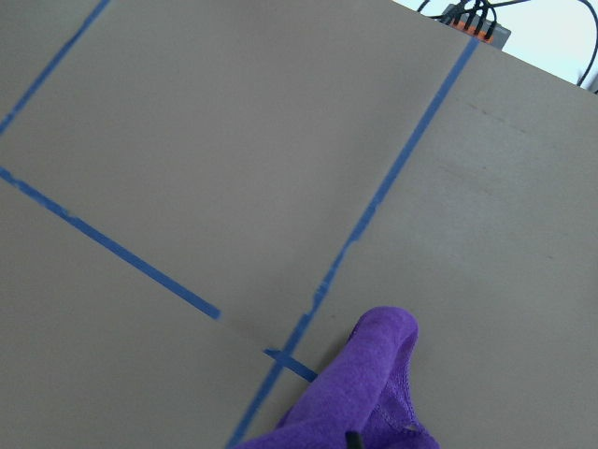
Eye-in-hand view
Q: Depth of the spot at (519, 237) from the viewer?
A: 16.6 in, roughly.
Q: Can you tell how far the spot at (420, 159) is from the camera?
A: It's about 17.7 in away.
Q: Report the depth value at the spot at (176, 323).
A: I'd say 16.4 in.
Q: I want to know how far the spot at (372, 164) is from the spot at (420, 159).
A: Estimated: 2.0 in.
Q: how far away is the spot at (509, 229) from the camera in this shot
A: About 16.7 in.
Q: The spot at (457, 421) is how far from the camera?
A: Estimated at 15.0 in.
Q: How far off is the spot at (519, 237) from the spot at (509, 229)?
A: About 0.4 in apart.
